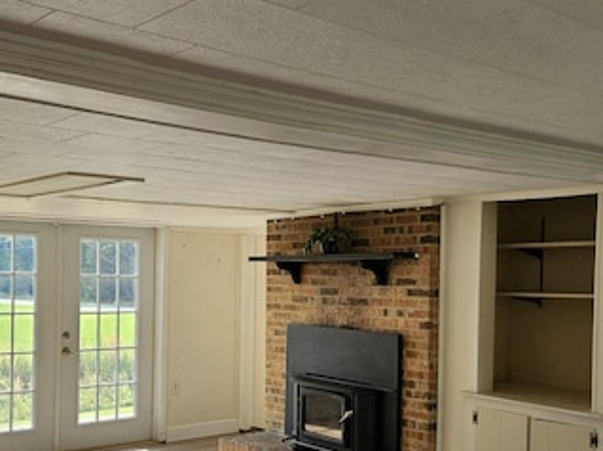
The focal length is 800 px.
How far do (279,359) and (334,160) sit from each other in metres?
3.31

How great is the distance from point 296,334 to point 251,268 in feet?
6.80

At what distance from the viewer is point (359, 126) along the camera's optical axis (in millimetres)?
2495

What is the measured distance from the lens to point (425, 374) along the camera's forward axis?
5.13 metres

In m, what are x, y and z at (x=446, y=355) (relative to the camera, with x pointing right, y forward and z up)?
(0.95, 5.14, -0.85)

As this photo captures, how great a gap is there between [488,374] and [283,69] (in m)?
3.46

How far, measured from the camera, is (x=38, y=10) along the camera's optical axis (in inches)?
65.1

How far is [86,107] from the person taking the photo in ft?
7.25

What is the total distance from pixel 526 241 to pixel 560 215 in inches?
11.3

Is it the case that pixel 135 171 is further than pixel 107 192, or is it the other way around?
pixel 107 192

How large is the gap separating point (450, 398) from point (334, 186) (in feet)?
5.62

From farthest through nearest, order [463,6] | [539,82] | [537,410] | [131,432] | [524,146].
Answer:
[131,432]
[537,410]
[524,146]
[539,82]
[463,6]

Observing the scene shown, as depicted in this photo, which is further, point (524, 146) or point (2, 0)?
point (524, 146)

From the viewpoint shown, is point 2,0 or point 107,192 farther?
point 107,192

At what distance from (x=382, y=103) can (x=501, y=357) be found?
3.48 meters

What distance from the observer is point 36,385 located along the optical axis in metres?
6.94

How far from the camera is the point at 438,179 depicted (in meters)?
4.04

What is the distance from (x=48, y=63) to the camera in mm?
1856

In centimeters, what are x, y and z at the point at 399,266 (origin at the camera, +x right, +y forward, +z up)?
(66, 538, -28)

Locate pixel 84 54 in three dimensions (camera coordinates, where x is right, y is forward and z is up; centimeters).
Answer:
(-50, 189, 39)

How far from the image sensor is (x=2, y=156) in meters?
3.25

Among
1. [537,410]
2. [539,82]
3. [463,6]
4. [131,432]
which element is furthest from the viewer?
[131,432]

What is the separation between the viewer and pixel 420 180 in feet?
13.5
